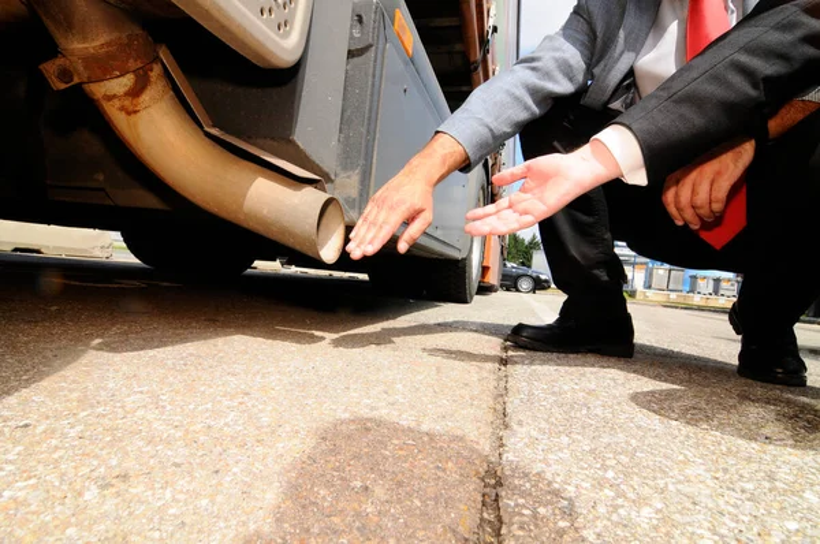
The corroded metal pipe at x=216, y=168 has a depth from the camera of 83.0 centimeters.
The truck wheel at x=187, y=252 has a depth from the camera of 213.2 centimeters.
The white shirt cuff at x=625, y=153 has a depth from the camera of 75.7 centimeters.
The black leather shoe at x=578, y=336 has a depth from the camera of 113.6 centimeters.
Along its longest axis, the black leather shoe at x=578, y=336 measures 25.0 centimeters.
